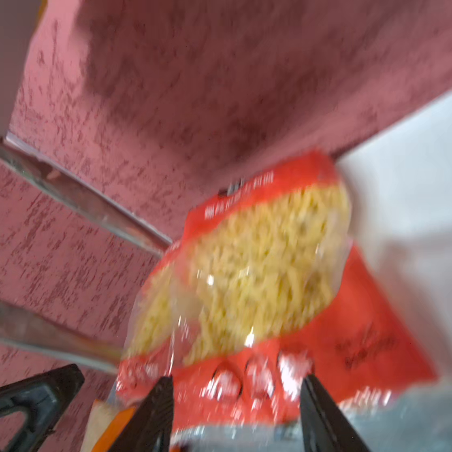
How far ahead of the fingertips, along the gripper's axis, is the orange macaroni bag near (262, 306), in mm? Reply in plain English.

Only counting the approach direction, the orange macaroni bag near (262, 306) is forward of the fingertip plane by 82mm.

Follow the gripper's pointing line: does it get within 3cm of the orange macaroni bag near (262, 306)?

No

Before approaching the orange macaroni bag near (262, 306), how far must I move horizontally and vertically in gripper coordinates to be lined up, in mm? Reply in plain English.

To center the orange macaroni bag near (262, 306) on the tool axis, the gripper moves 22mm to the right and 34mm down.

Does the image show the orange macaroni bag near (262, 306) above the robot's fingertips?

Yes.

